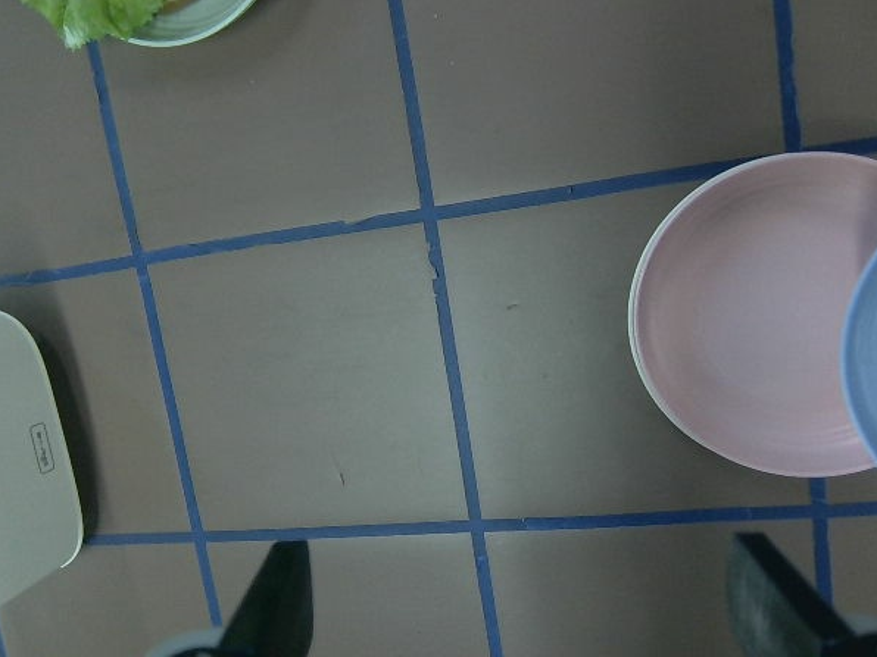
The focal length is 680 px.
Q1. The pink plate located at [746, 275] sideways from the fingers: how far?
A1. Right 17.1 centimeters

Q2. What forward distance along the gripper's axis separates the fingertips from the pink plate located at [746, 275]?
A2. Approximately 29.3 centimeters

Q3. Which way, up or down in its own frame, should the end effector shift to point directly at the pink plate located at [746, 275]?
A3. Up

